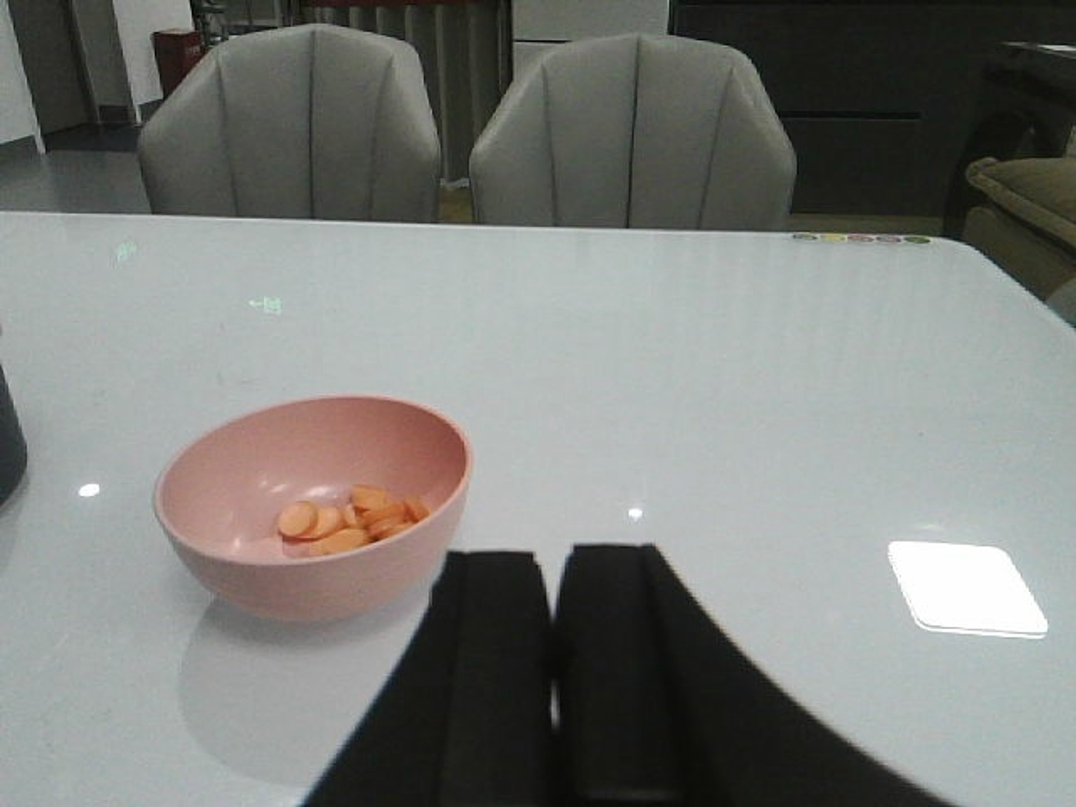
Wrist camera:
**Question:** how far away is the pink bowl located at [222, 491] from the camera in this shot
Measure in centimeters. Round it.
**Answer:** about 39 centimeters

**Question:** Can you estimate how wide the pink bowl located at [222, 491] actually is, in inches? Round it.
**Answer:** about 5 inches

